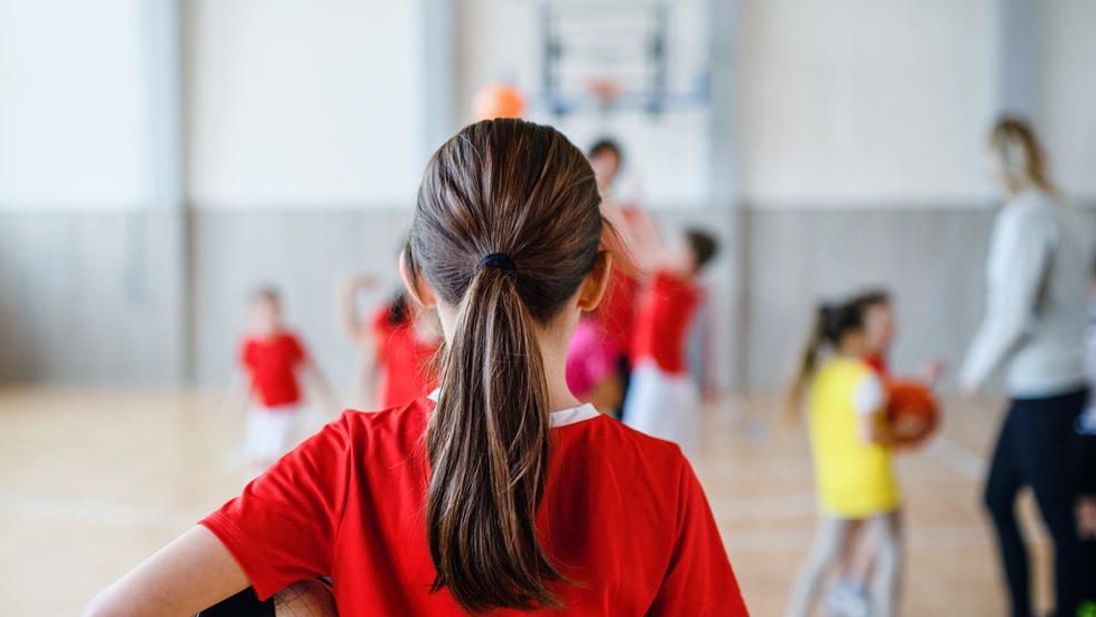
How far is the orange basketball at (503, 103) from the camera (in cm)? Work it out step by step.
Endpoints: (475, 102), (525, 102)
Actual span ≈ 17.3 cm
Span in pixels = 525 - 475 = 50 px
Focal length ≈ 1170 px
Depth = focal length × actual span / span in pixels = 1170 × 17.3 / 50 = 404.8 cm
